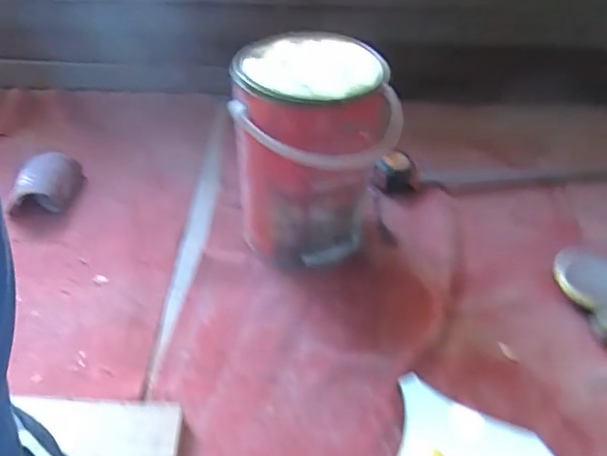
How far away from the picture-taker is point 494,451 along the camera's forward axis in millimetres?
523

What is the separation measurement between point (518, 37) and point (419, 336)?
665 mm

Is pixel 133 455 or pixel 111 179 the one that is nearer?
pixel 133 455

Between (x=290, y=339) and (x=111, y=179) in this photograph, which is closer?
(x=290, y=339)

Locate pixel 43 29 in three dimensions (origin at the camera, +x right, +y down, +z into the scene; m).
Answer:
(-0.520, -0.390, 1.068)

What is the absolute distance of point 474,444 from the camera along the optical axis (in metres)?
0.529

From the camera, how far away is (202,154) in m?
0.872

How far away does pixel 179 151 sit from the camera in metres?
0.894

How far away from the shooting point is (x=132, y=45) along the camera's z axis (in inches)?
42.16

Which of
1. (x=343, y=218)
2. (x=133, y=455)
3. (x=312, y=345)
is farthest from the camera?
(x=343, y=218)

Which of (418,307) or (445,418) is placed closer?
(445,418)

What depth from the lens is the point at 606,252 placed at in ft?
2.607

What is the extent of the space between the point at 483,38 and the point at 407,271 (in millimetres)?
537

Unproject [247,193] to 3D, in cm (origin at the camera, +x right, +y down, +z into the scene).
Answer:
(-7.7, -4.5, 72.2)

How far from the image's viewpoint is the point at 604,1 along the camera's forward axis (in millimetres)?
982

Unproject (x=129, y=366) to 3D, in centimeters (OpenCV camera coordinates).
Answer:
(-19.9, 16.0, 58.1)

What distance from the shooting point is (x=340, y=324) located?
2.120ft

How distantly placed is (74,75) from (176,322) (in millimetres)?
711

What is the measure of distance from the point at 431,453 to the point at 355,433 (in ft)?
0.258

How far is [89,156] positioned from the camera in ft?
2.926

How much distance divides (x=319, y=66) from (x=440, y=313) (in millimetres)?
333

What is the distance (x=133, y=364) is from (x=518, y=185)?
67.4 cm

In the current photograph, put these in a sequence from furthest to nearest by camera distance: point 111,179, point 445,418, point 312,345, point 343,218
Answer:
point 111,179 > point 343,218 > point 312,345 > point 445,418
